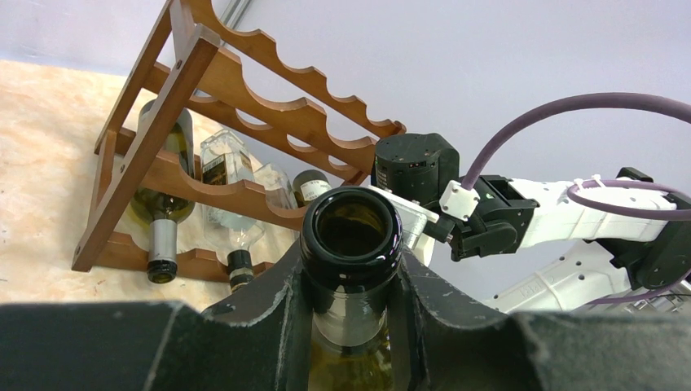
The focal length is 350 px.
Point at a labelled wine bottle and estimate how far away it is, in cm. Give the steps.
Pixel: (310, 185)
Edges: (295, 193), (326, 177)
Size in pixels = sqrt((326 - 295)**2 + (193 - 177)**2) = 35 px
Actual size ~ 6.7 cm
Distance = focal length * actual size / size in pixels = 350 * 6.7 / 35 = 67.0 cm
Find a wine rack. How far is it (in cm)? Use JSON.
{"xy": [207, 68], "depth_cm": 27.8}
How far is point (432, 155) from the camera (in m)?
0.291
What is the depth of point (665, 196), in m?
0.381
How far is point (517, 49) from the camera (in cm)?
67.3
